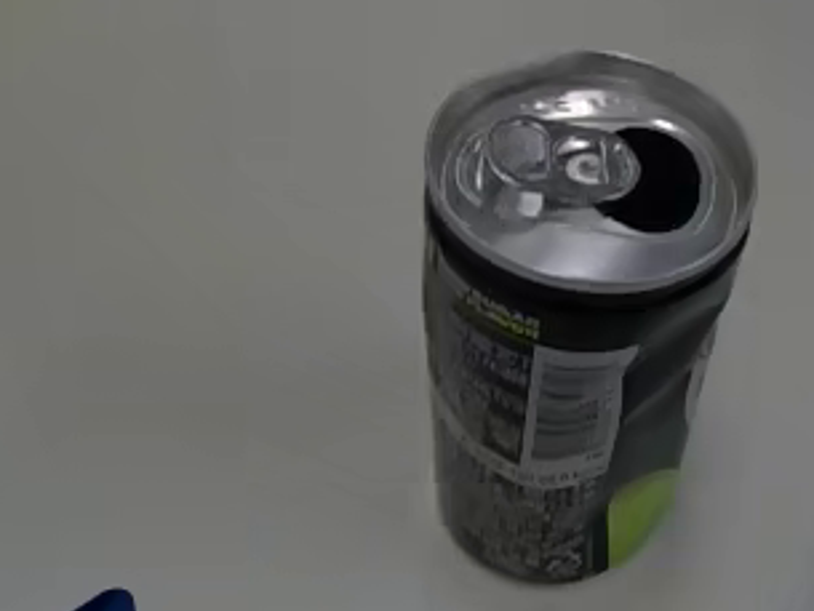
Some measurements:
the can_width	49 millimeters
